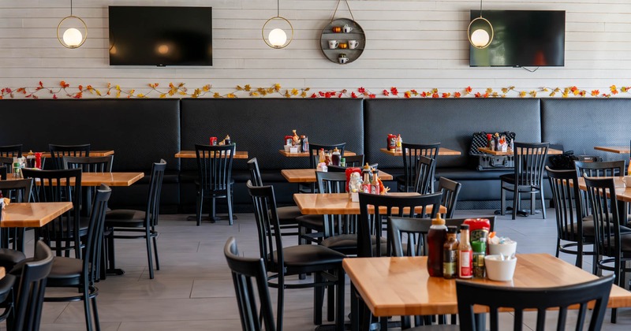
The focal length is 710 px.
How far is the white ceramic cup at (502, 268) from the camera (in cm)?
254.9
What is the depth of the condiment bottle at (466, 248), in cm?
259.2
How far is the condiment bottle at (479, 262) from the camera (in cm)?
260.4
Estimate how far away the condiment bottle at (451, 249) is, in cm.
260.4
